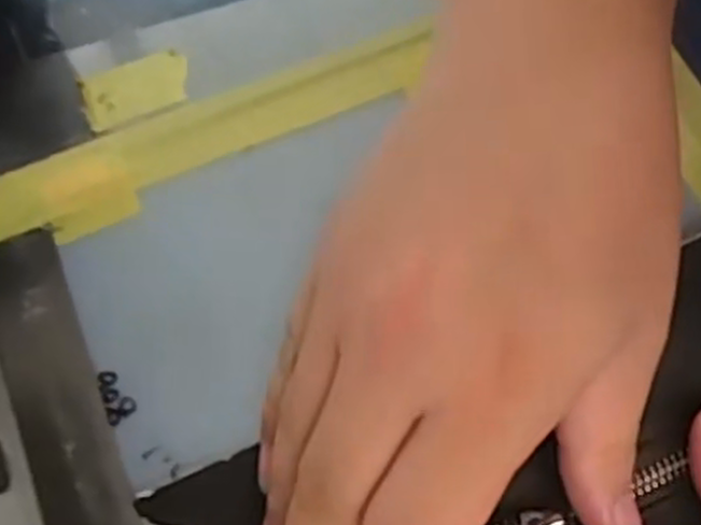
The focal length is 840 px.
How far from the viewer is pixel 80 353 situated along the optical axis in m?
0.274

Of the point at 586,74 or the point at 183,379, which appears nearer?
the point at 586,74

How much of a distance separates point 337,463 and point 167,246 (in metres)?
0.113

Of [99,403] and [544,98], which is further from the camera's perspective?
[99,403]

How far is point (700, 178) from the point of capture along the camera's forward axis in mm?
279

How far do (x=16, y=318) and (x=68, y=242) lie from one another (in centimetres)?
3.0

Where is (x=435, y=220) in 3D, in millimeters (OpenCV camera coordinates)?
(20, -10, 193)

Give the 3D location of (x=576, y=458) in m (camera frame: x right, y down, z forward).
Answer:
(0.061, 0.053, 0.227)

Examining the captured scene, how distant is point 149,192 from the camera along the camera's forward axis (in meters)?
0.291

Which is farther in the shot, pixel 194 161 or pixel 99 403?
pixel 194 161

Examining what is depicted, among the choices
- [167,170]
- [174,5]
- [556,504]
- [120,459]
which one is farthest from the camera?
[174,5]

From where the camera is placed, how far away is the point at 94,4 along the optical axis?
12.86 inches

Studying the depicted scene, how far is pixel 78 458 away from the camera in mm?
260

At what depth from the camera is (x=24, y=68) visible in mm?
313

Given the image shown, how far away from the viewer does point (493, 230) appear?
189 millimetres

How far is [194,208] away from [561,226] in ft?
0.460

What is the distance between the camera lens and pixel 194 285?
0.275 metres

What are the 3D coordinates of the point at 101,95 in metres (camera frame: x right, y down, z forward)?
(-0.090, -0.061, 0.306)

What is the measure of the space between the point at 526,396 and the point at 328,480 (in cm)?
5.3

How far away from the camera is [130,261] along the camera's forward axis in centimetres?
28.1

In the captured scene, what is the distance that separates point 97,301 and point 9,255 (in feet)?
0.117

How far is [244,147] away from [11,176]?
8.2 cm

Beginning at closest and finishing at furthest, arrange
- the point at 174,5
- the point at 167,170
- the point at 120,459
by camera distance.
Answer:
1. the point at 120,459
2. the point at 167,170
3. the point at 174,5
